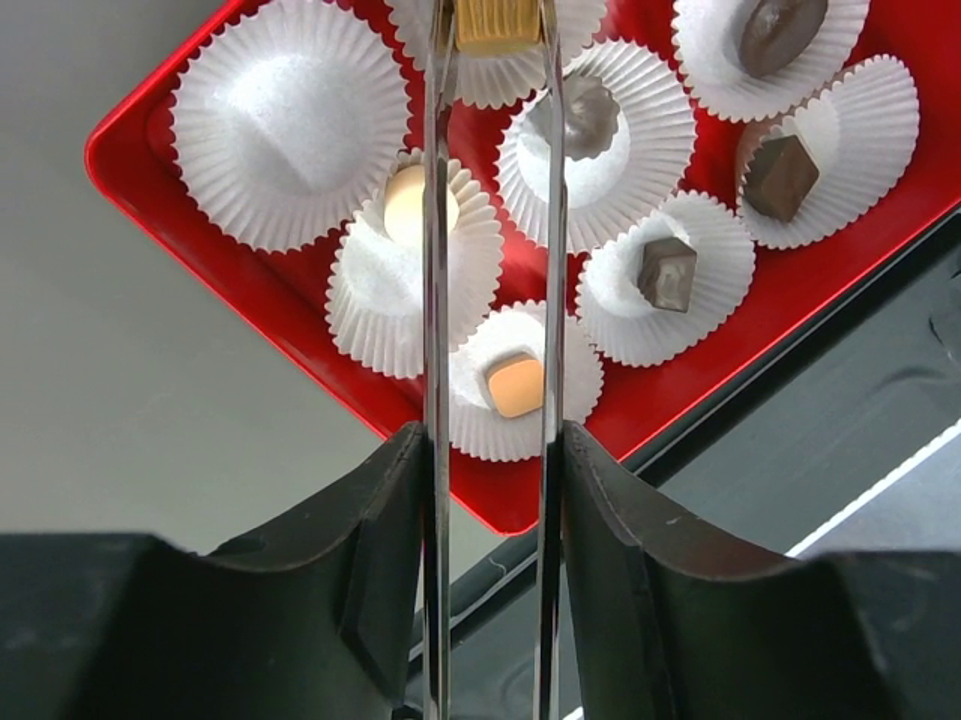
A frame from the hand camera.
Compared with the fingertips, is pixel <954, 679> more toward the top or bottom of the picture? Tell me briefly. Pixel <954, 679> is closer to the bottom edge than the fingertips.
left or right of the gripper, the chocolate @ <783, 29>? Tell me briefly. Right, judging by the image.
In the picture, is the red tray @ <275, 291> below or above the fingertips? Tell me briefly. The red tray @ <275, 291> appears above the fingertips in the picture.
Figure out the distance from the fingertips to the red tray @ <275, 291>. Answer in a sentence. I estimate 0.108m.
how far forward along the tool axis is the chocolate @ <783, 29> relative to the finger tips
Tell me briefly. About 0.155m.
